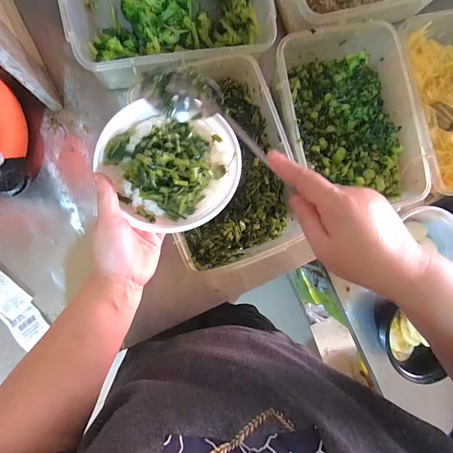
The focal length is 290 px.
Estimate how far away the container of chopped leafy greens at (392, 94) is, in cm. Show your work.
Edges: (354, 23), (397, 210)
Real size ~ 34.2 cm
Size in the image = sqrt((397 - 354)**2 + (210 - 23)**2) = 192 px
Distance from the camera = focal length * real size / size in the image = 290 * 34.2 / 192 = 51.7 cm
